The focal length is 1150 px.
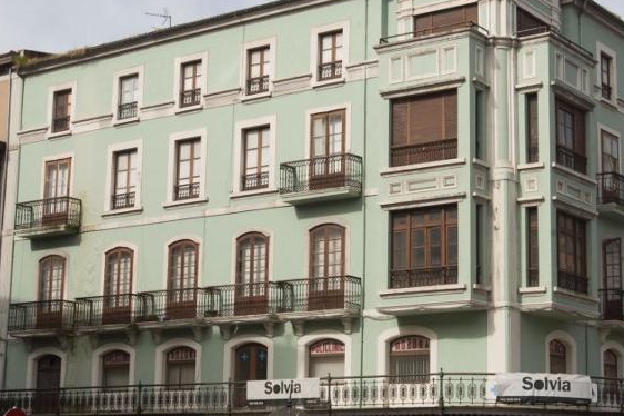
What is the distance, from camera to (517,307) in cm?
2958

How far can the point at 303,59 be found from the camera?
34340 millimetres

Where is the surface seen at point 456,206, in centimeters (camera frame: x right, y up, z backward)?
(380, 5, -2991)

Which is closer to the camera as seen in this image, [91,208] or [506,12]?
[506,12]

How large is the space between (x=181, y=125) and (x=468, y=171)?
1087 cm

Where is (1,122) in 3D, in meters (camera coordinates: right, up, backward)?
(-10.88, 2.99, -41.36)

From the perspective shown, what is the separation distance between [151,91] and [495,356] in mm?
15095

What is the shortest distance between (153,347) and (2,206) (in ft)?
28.9

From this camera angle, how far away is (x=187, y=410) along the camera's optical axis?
1299 inches

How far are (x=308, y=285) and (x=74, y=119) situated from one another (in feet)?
38.5

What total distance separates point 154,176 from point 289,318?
7468 mm

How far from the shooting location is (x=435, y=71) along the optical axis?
3095 cm

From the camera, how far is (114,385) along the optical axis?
36197 mm

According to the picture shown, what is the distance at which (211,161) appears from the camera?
35.7m

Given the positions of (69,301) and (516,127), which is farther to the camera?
(69,301)

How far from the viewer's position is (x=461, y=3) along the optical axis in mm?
31689

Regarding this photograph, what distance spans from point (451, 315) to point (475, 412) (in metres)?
3.23

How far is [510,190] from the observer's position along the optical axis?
30.2 metres

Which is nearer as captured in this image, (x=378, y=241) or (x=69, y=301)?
(x=378, y=241)

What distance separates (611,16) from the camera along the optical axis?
35207 mm

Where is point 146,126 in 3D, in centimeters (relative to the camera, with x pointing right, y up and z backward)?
(-533, 263, -3759)
